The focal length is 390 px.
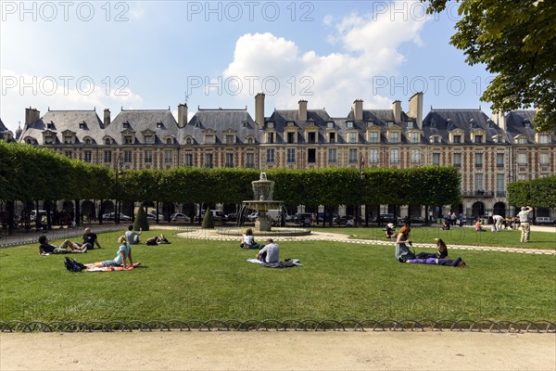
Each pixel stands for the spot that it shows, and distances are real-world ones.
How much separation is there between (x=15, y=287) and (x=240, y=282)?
4.64 meters

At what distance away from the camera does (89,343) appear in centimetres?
529

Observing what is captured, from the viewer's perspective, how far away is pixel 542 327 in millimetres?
5965

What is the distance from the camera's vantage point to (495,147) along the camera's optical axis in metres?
47.5

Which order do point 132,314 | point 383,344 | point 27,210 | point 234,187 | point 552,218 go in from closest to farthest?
point 383,344
point 132,314
point 27,210
point 234,187
point 552,218

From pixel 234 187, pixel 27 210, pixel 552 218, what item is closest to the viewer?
pixel 27 210

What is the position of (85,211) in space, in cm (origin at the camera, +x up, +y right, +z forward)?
(-341, -2485, 5022)

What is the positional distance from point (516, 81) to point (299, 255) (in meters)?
7.87

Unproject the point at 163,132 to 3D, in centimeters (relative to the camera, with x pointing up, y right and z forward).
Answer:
(669, -1437, 4881)

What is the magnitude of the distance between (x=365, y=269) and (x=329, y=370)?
6.07 metres

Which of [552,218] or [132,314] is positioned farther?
[552,218]

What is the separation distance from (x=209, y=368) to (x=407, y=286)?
5259 mm

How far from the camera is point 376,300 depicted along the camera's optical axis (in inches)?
285

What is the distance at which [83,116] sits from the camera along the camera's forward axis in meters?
50.5

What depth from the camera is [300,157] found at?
46938 millimetres

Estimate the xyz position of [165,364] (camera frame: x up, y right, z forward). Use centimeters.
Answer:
(-215, -136, 469)

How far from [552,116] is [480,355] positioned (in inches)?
248

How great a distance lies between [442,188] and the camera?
1342 inches

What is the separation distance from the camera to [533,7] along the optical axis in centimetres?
423

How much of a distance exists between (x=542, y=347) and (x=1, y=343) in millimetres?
7330

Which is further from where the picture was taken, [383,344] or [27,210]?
[27,210]

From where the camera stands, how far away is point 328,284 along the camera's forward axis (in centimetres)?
855

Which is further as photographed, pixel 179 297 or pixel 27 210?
pixel 27 210
